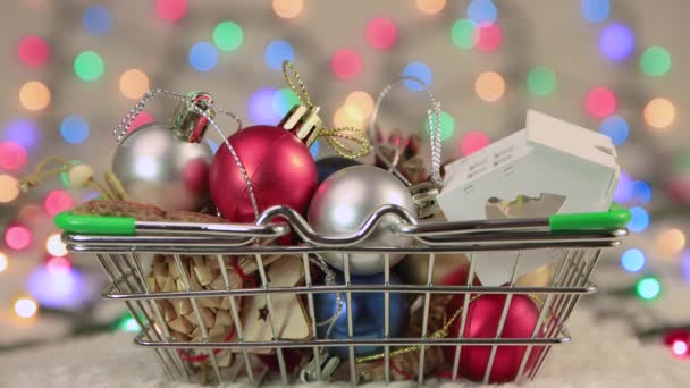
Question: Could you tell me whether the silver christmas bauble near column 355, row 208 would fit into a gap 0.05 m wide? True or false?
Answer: true

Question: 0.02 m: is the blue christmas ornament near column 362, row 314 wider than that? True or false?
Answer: true

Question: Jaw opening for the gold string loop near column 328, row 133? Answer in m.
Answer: About 0.014 m, judging by the image.

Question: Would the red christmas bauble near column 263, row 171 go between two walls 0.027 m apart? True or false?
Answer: false

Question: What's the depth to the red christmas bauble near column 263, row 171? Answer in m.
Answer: Looks like 0.400 m.

